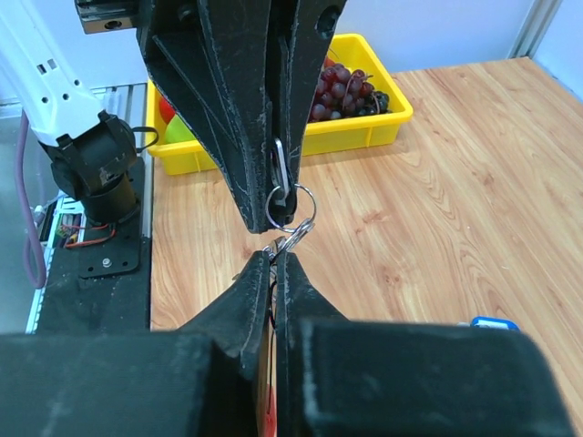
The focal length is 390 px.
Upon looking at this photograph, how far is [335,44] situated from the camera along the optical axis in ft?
2.268

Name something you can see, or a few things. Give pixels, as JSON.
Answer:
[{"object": "grey metal keyring", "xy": [281, 167]}]

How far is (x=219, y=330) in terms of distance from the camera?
0.076 metres

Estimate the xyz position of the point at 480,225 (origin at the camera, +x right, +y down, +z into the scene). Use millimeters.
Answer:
(240, 9, 506)

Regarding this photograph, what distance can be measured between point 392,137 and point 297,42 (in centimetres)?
50.8

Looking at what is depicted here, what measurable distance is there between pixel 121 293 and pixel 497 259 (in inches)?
17.37

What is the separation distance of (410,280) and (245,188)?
0.355m

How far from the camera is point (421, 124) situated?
63.4 centimetres

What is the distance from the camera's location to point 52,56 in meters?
0.342

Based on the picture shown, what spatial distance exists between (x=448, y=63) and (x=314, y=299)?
2.755 ft

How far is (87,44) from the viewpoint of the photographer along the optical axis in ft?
2.085

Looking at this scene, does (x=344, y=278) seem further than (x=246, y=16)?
Yes

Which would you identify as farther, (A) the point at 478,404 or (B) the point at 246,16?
(B) the point at 246,16

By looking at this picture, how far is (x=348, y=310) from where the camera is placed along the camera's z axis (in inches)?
16.93

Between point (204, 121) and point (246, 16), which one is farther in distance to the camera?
point (204, 121)

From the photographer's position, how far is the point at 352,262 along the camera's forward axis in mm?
468

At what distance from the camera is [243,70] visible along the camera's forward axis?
0.345 ft

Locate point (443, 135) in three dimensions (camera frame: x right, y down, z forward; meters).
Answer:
(0.236, -0.130, 0.617)
